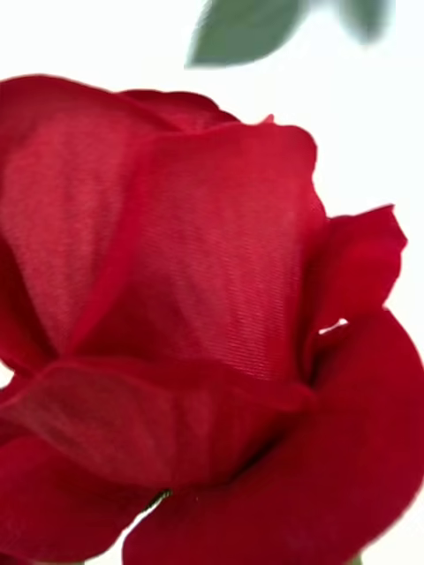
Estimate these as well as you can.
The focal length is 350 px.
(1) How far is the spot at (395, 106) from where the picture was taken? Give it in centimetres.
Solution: Roughly 17.4 centimetres.
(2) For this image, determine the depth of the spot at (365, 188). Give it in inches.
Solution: Roughly 6.9 inches.
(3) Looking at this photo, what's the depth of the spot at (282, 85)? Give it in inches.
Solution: Roughly 7.1 inches.
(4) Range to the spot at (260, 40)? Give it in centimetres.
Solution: Roughly 18.0 centimetres.
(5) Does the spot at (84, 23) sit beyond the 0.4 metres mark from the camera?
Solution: No.
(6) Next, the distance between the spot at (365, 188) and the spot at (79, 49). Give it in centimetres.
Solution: Roughly 17.7 centimetres.
